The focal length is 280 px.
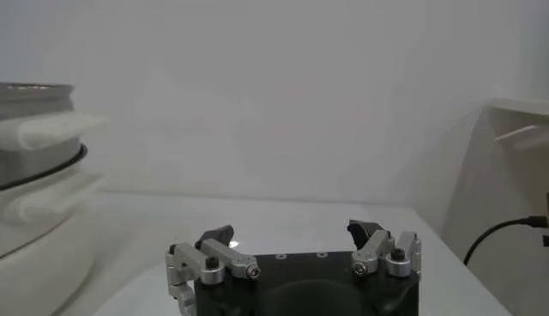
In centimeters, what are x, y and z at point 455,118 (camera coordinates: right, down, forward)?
(32.3, -8.1, 50.5)

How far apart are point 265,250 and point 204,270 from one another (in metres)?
0.275

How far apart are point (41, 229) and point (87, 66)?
37.6 cm

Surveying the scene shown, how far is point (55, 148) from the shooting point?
0.272 m

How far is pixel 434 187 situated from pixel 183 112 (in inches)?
19.90

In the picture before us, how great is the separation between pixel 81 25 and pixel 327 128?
0.479 meters

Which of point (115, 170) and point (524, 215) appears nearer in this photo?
point (524, 215)

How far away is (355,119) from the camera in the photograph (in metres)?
0.519

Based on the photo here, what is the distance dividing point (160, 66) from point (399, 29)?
16.53 inches

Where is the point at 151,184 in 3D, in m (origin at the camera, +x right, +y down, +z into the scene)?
(-0.261, 0.044, 0.587)

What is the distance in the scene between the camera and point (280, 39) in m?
0.485

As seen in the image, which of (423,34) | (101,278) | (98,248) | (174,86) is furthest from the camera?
(174,86)

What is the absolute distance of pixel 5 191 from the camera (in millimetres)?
223

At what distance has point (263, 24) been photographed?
479 mm

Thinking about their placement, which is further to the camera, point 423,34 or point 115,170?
point 115,170

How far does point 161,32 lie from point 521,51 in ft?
2.000

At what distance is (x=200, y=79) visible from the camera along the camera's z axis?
513 millimetres

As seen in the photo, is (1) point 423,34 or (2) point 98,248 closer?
(2) point 98,248

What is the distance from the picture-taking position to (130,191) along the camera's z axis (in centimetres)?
59.5

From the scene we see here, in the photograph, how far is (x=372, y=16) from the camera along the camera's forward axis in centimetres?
46.5

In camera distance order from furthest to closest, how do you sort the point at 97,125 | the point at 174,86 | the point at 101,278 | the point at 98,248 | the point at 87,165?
1. the point at 87,165
2. the point at 174,86
3. the point at 98,248
4. the point at 101,278
5. the point at 97,125

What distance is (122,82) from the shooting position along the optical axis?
52.3 cm

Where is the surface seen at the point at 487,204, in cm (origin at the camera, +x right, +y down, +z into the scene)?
(39.8, 7.8, 52.8)
